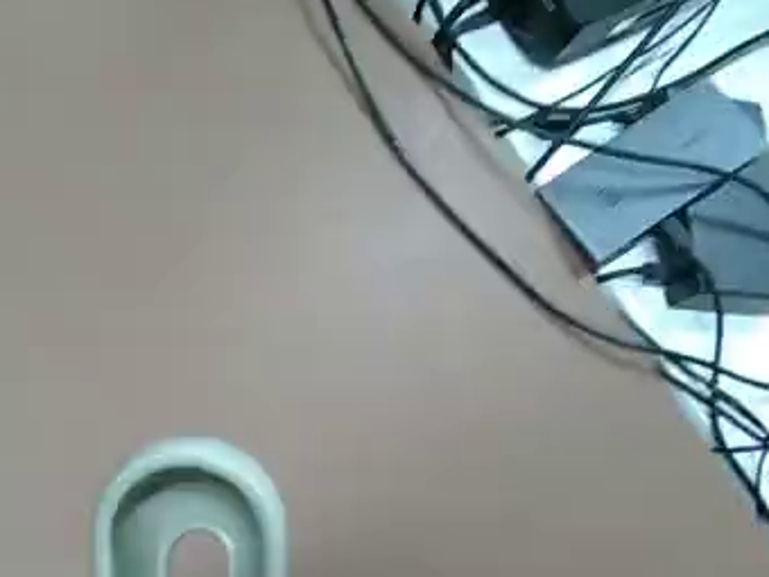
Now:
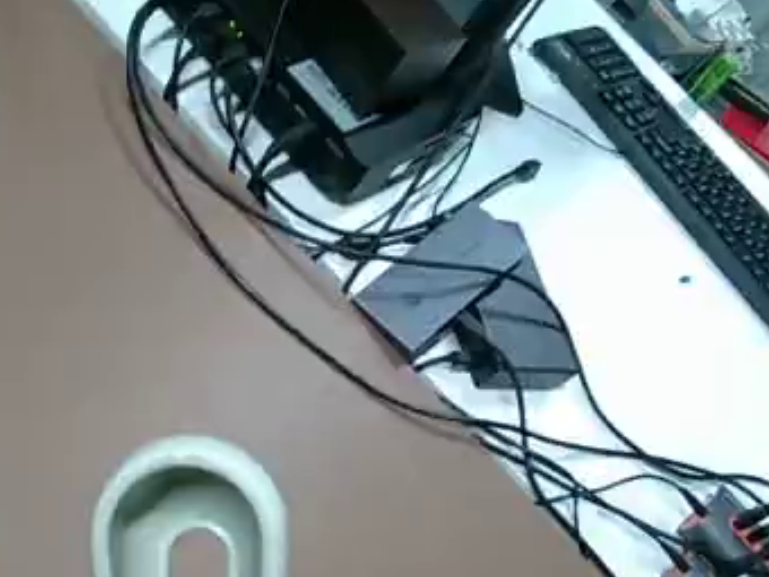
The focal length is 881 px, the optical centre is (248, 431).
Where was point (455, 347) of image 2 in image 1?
[651, 257]
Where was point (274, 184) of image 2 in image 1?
[465, 40]
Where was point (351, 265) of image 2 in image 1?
[543, 147]
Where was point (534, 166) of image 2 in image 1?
out of view
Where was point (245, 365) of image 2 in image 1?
[401, 264]
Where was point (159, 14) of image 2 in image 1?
out of view
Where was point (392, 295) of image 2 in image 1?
[586, 190]
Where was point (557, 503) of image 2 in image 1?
[740, 454]
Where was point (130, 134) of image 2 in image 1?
out of view
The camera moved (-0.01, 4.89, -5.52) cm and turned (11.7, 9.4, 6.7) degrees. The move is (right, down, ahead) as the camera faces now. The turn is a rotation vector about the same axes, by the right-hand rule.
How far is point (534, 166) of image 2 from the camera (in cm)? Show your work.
Match in image 1: out of view, so can't triangulate
Depth by eye ≈ 85.2 cm
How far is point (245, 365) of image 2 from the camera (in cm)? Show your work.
Match in image 1: (401, 264)
Lens distortion: small
Corrected for the turn = (401, 264) rotated by (-11.7, -9.4, -6.7) degrees = (244, 439)
Shift in y = 439 - 365 = 74 px
Pixels from centre = 439 - 431 = 8 px
Depth = (focal length × move down - pixels from centre × move ahead) / shift = (881 × 4.89 - 8 × (-5.52)) / 74 = (4308.09 - (-44.16)) / 74 = 4352.25 / 74 = 58.8 cm
